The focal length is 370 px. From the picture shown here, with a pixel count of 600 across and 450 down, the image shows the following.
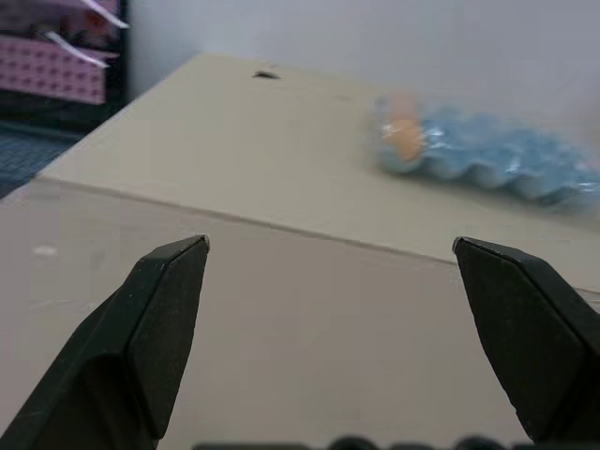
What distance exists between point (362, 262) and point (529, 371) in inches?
7.73

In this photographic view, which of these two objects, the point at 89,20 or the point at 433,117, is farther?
the point at 89,20

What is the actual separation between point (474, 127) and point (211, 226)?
0.940 feet

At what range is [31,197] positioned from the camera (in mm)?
264

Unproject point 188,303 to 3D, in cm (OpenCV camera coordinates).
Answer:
(-2.6, 1.8, 8.5)

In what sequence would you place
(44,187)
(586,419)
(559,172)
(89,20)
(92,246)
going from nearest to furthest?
(586,419)
(92,246)
(44,187)
(559,172)
(89,20)

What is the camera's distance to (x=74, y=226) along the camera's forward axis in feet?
0.814

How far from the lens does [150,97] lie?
1.481 ft

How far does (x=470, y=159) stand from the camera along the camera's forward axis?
0.355m

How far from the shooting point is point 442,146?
0.360 m

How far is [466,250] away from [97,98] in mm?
681

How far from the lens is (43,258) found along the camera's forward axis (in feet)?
0.726

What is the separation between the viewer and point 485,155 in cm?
35.6

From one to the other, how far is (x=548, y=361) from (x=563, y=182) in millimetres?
354

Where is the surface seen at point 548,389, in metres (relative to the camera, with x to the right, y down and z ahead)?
(0.044, 0.030, 0.066)

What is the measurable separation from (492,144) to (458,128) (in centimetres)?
3.8

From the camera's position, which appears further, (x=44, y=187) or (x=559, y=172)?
(x=559, y=172)

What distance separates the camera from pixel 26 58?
597mm

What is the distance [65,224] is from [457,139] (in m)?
0.347

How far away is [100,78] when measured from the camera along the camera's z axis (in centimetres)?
60.4

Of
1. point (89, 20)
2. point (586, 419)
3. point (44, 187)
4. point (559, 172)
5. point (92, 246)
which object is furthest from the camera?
point (89, 20)

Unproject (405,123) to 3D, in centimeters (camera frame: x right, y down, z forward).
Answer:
(10.4, -10.1, 37.1)

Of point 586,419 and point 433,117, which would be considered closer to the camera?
point 586,419
